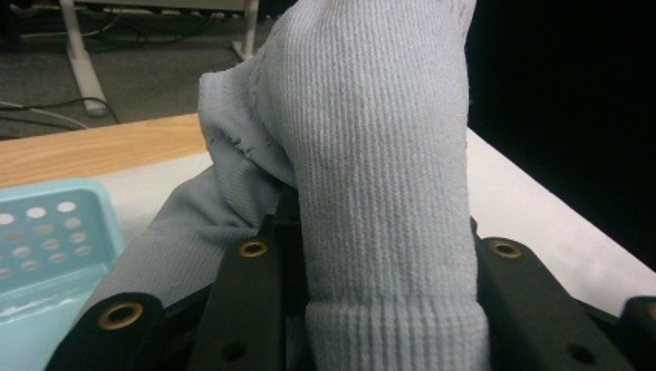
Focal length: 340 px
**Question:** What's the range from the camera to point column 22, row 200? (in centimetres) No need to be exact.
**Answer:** 20 cm

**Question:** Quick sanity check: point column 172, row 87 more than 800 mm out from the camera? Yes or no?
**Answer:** yes

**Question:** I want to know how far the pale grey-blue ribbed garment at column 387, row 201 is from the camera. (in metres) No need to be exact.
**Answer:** 0.06 m

